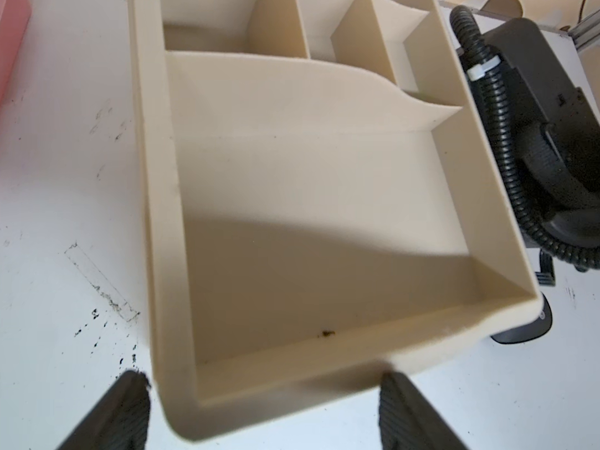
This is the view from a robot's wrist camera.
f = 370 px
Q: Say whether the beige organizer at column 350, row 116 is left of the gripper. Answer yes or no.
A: no
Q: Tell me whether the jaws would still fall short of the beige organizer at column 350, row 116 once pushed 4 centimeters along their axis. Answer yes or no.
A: yes
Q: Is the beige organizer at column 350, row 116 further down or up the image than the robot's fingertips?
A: up
